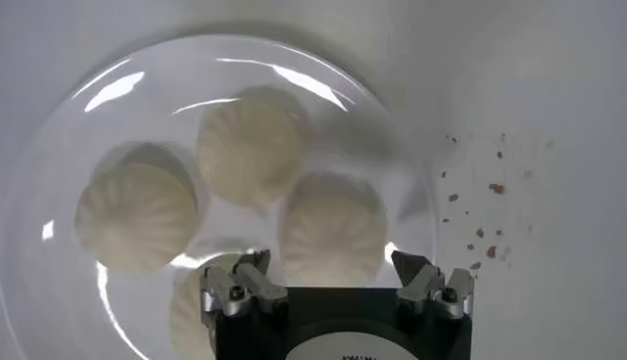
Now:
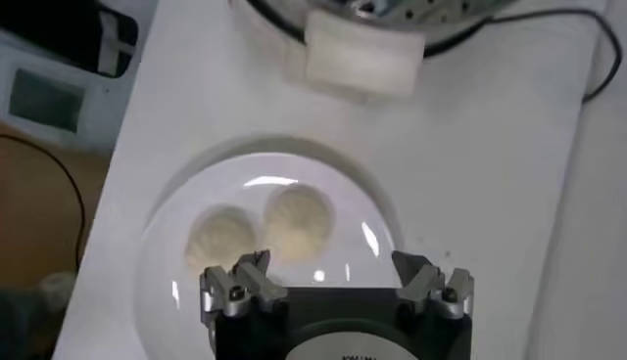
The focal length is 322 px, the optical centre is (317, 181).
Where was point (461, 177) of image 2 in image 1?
[499, 34]
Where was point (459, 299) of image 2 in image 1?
on the gripper
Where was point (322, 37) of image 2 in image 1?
out of view
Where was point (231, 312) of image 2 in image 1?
on the gripper
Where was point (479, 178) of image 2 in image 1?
[527, 30]
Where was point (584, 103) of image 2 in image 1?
out of view
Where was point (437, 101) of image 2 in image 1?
out of view
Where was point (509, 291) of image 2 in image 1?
[608, 195]
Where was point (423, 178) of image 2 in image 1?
[439, 47]
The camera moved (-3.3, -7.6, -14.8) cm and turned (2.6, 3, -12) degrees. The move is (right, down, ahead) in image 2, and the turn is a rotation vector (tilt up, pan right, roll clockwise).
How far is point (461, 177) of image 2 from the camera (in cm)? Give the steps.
In image 1: (499, 34)
Lens distortion: small
Without the rotation = (499, 34) rotated by (-2.6, -3, 12) degrees = (498, 92)
Parallax in y = 92 - 177 = -85 px
Pixels from centre = 92 - 181 = -89 px
Depth = (focal length * move down - pixels from centre * move ahead) / parallax = (322 * (-7.6) - (-89) * (-14.8)) / (-85) = (-2447.2 - 1317.2) / (-85) = -3764.4 / (-85) = 44.3 cm
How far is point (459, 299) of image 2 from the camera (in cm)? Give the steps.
In image 1: it moves with the camera, so can't triangulate
Depth ~ 14.8 cm
